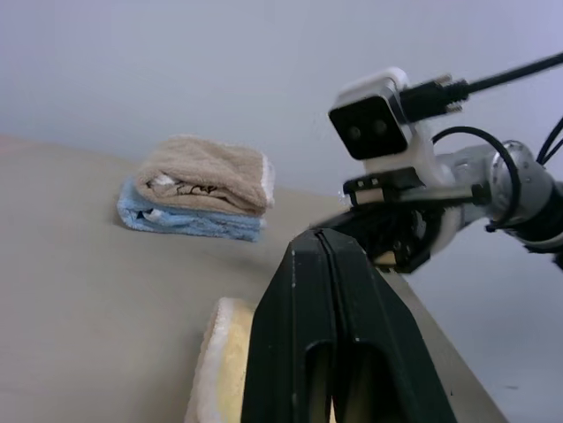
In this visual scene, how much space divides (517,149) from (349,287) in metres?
0.261

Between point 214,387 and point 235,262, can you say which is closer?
point 214,387

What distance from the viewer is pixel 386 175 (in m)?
0.208

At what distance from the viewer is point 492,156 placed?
0.250 m

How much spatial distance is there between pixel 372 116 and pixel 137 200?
27.7cm

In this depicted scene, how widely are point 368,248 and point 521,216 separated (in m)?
0.154

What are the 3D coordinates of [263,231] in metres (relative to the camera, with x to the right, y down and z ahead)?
(-0.023, 0.026, 0.465)

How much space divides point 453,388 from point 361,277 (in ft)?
0.886

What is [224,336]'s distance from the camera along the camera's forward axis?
0.213m

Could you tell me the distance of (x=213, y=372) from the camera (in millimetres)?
188

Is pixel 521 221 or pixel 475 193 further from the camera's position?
pixel 521 221

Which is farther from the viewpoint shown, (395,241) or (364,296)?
(395,241)

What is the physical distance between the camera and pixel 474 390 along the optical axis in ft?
0.898

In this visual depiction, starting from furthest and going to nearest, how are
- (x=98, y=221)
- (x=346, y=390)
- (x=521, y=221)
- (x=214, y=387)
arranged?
(x=98, y=221)
(x=521, y=221)
(x=214, y=387)
(x=346, y=390)

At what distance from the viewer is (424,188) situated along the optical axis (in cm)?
20.6

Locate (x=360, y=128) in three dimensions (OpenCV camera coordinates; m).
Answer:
(0.045, -0.047, 0.200)

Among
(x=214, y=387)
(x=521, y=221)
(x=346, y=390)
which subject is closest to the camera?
(x=346, y=390)

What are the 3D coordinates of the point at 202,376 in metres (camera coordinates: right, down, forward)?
(-0.042, 0.089, 0.187)

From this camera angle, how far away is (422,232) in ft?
0.690

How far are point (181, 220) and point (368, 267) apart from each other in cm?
33.7

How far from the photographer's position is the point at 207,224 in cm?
39.5

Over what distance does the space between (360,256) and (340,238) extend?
0.010 metres

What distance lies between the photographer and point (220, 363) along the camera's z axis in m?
0.195
